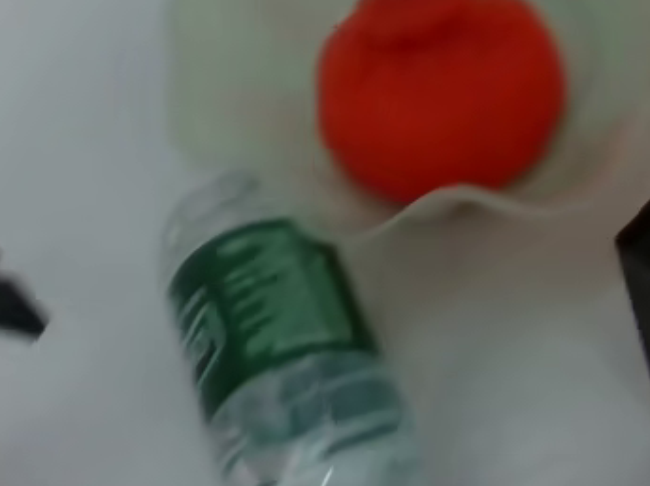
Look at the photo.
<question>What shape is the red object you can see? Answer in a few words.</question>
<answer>Roughly round</answer>
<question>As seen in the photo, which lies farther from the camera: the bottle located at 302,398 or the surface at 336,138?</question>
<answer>The surface at 336,138.</answer>
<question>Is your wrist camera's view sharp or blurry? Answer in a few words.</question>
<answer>Quite blurry</answer>
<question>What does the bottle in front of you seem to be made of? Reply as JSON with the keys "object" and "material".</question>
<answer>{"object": "bottle", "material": "clear plastic"}</answer>
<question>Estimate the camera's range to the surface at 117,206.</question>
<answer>47.0cm.</answer>
